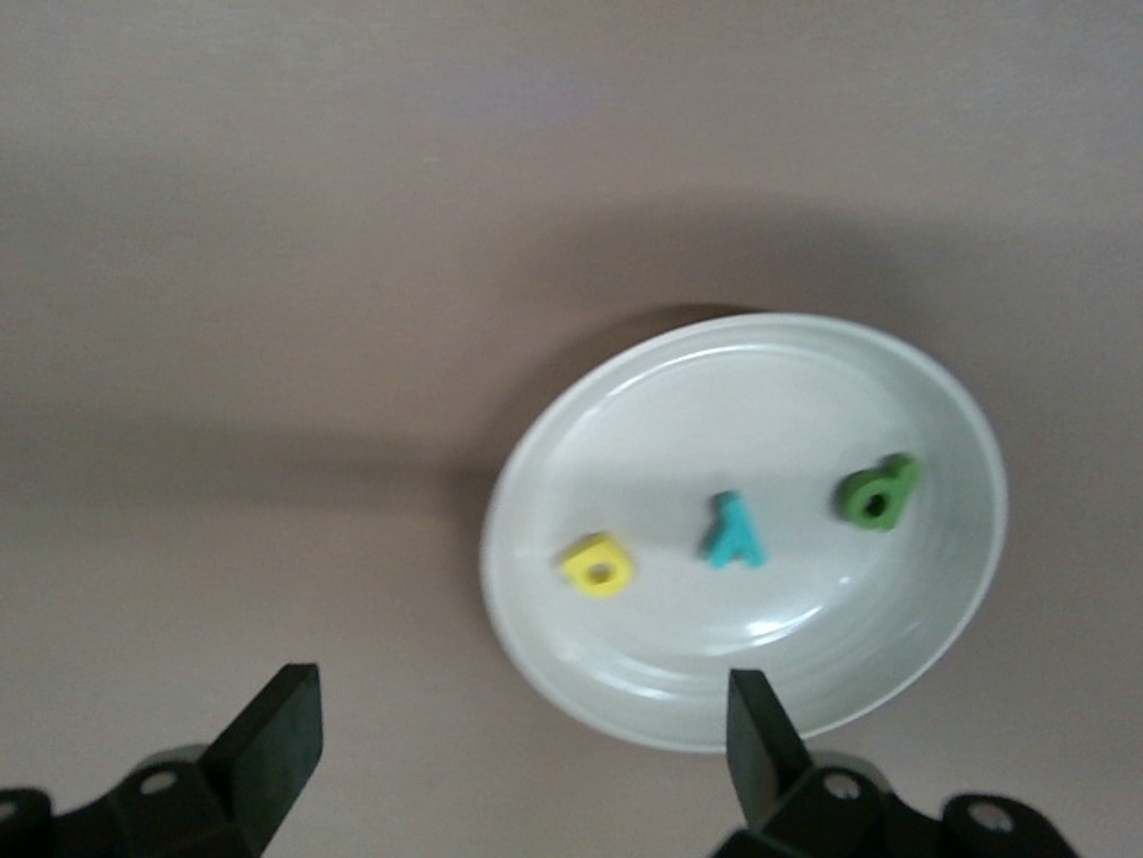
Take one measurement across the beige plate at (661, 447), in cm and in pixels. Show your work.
Actual span: about 19.7 cm
Opposite edges: (483, 573), (1005, 486)
Apparent span = sqrt((1005 - 483)^2 + (573 - 486)^2) = 529 px
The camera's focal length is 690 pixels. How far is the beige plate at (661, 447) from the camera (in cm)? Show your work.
Distance = focal length * actual span / apparent span = 690 * 19.7 / 529 = 25.7 cm
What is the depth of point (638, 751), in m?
0.341
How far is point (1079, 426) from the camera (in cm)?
27.4
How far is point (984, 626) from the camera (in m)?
0.314
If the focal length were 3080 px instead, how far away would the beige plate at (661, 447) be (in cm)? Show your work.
Distance = focal length * actual span / apparent span = 3080 * 19.7 / 529 = 114.7 cm
